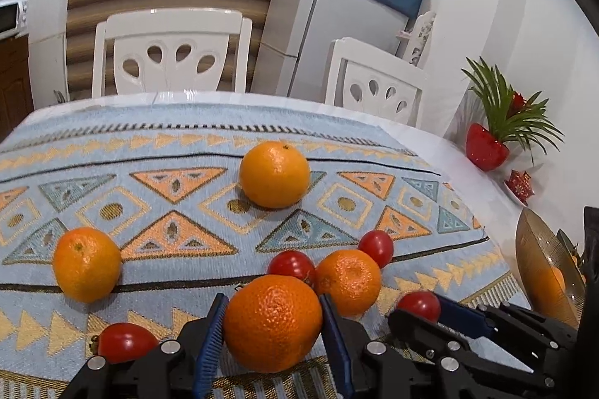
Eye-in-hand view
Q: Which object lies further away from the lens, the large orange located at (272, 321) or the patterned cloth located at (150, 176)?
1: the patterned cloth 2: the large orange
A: 1
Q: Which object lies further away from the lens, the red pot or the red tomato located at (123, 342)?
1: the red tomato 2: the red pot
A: 2
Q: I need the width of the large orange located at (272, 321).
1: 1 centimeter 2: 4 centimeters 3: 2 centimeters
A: 2
